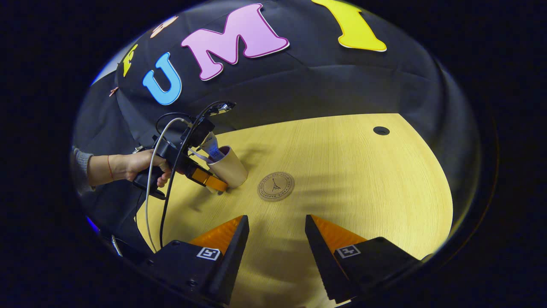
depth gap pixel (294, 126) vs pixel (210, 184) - 20.1 cm
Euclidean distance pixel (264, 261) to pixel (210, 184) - 22.2 cm
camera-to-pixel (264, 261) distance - 17.1 cm
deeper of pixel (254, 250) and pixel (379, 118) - pixel (379, 118)
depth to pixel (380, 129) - 32.5 cm
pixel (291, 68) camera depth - 35.4 cm
